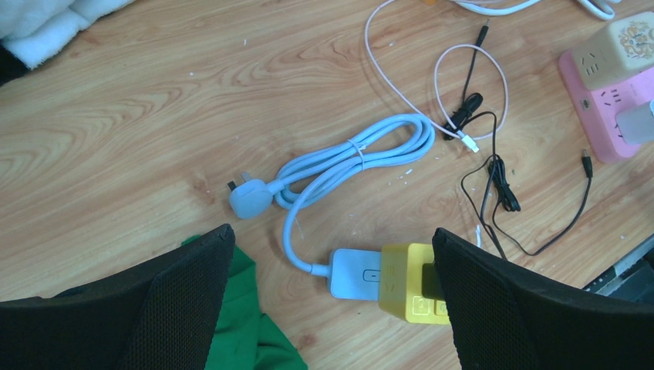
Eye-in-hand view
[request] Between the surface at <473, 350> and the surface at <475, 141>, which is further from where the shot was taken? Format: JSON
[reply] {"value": "surface at <475, 141>"}
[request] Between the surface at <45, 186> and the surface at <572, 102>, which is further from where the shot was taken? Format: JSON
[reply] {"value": "surface at <572, 102>"}
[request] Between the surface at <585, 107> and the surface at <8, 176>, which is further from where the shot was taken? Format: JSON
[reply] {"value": "surface at <585, 107>"}
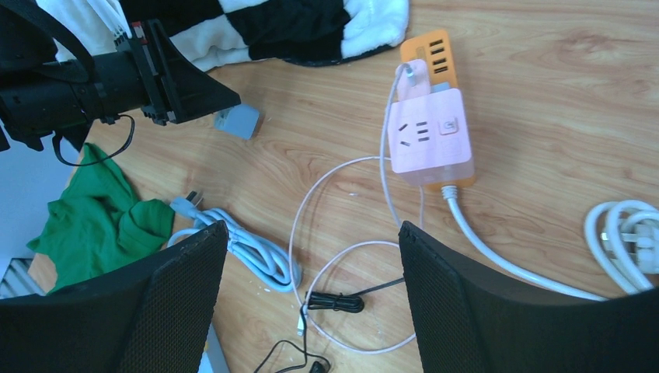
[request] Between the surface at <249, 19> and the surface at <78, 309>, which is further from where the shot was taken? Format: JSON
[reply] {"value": "surface at <249, 19>"}
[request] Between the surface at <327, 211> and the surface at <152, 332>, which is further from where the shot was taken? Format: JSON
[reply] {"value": "surface at <327, 211>"}
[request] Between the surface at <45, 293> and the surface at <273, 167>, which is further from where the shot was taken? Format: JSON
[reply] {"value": "surface at <45, 293>"}
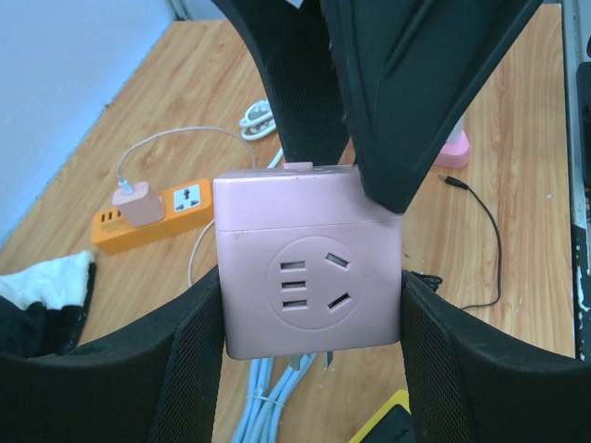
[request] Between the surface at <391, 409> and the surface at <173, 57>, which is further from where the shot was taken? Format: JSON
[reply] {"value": "surface at <173, 57>"}
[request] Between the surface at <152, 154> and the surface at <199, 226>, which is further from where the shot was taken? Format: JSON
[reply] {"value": "surface at <152, 154>"}
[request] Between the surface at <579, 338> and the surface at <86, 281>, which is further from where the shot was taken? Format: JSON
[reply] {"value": "surface at <86, 281>"}
